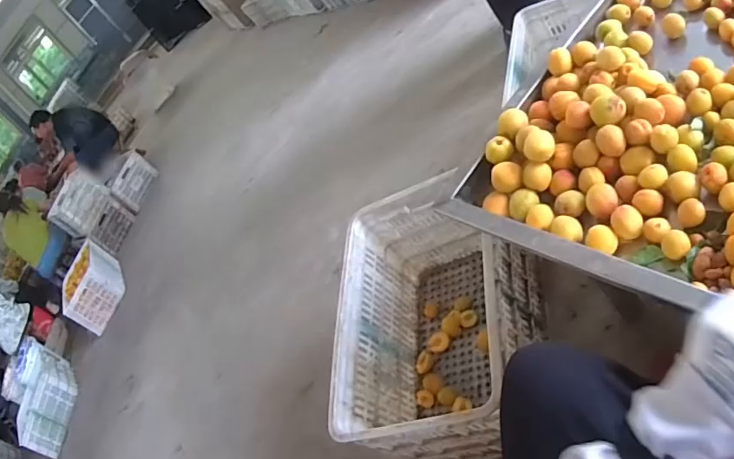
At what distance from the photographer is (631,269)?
52.3 cm

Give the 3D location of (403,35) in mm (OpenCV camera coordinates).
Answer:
(115, -819, 2178)

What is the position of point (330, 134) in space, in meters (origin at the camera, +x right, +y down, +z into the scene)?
(-0.155, -0.363, 2.069)

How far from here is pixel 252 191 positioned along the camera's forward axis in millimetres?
2171

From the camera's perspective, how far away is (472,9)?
1.941 meters

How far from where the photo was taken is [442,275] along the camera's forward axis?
4.157 ft

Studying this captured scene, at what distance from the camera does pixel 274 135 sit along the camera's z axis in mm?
2355

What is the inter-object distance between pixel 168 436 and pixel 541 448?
65.08 inches

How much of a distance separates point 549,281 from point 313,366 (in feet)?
2.367

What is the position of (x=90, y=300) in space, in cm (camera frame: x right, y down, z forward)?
(-148.5, 33.4, 249.0)

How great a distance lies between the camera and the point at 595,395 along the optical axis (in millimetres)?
431

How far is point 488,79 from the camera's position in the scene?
171.9cm

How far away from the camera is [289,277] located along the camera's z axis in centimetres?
171.9

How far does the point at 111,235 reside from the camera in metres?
2.971
